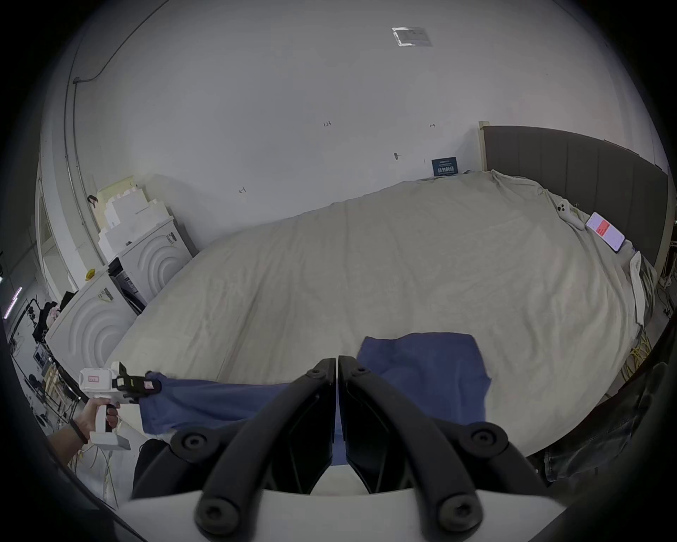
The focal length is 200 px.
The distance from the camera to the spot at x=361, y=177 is 1.11 meters.
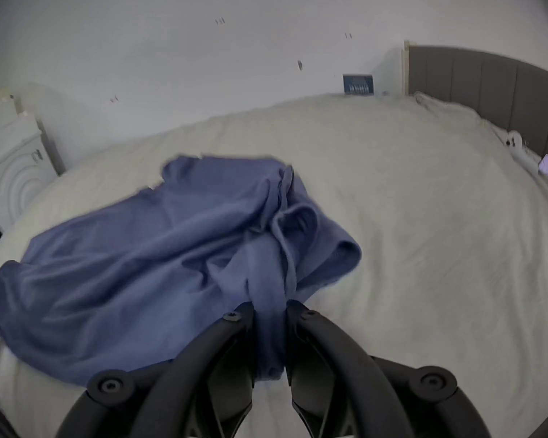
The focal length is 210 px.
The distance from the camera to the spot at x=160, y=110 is 0.85 meters.
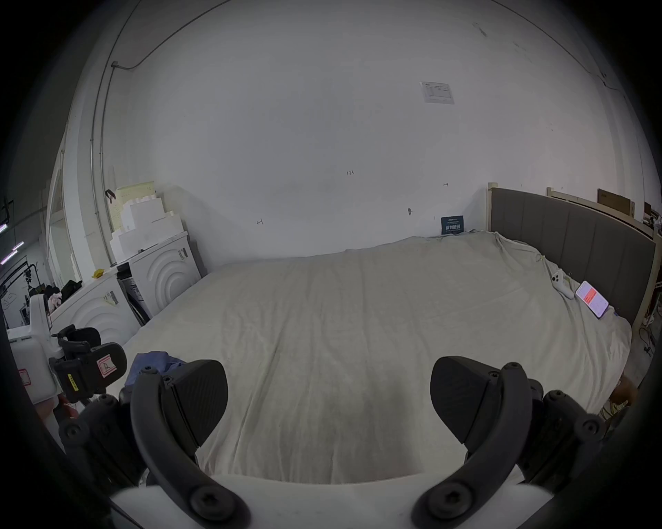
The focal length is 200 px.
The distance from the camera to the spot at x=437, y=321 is 0.49 meters.
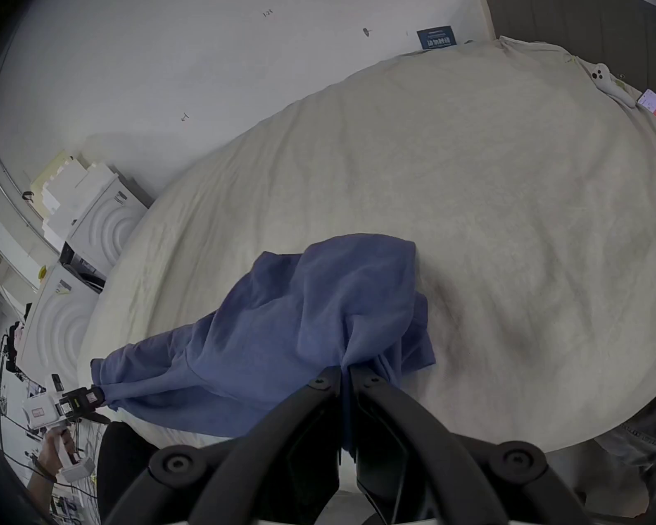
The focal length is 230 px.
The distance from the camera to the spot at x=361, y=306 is 0.13 meters.
